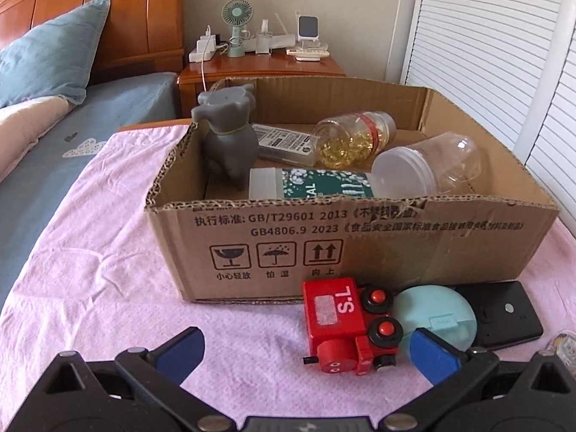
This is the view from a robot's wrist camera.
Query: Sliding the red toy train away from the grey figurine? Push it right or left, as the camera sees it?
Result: right
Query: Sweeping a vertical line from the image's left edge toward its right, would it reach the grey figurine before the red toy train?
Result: yes
